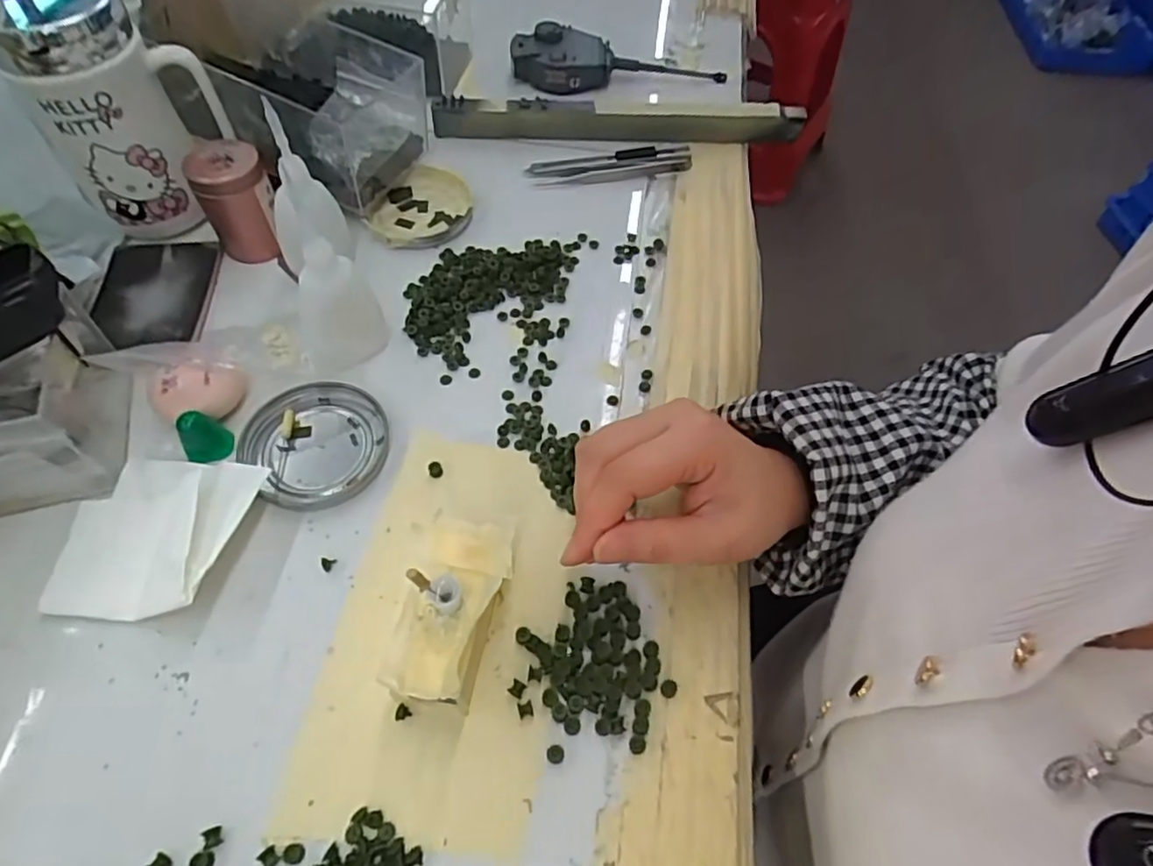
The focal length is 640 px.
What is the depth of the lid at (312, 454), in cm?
36.1
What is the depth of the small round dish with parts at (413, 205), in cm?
47.0
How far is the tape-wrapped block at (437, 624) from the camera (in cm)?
29.6
